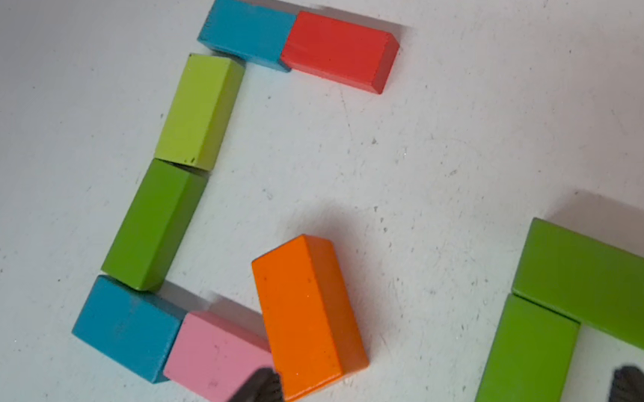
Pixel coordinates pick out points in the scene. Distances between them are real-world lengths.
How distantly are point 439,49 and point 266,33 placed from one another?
100mm

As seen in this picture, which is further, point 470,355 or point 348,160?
point 348,160

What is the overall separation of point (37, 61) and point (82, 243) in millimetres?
138

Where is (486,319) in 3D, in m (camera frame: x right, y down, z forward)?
(0.075, 0.050, 0.227)

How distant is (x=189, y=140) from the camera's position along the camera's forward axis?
30.5 cm

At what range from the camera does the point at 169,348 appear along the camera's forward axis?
28.5cm

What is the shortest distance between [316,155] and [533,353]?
0.15 metres

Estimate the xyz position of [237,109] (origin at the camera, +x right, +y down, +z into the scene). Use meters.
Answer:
(-0.046, -0.052, 0.313)

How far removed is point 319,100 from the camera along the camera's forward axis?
28.9 centimetres

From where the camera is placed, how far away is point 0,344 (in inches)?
14.00

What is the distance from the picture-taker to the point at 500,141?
236 millimetres

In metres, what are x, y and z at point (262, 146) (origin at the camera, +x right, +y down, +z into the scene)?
(-0.030, -0.030, 0.300)

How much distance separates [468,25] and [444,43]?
0.053ft

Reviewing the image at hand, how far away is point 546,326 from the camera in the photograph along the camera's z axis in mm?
189

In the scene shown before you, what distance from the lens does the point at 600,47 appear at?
0.717 feet

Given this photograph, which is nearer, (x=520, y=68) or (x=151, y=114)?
(x=520, y=68)

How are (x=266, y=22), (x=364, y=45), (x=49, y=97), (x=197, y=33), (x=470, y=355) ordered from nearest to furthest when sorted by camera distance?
(x=470, y=355)
(x=364, y=45)
(x=266, y=22)
(x=197, y=33)
(x=49, y=97)

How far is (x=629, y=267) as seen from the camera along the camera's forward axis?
176 mm

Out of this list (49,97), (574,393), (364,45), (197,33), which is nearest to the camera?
(574,393)

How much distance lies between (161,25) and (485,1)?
0.21m

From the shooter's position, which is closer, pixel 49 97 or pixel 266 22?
pixel 266 22

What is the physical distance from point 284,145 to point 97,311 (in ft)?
0.40

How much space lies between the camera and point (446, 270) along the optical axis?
0.24 m
